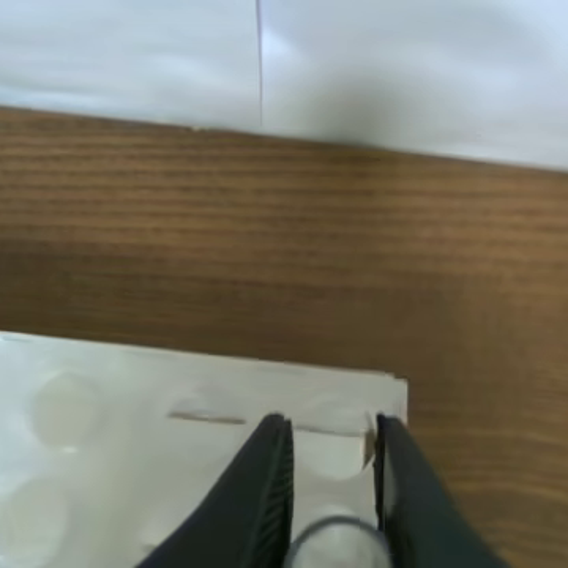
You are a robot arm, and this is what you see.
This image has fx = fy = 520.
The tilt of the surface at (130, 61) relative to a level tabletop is 89°.
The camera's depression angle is 66°.
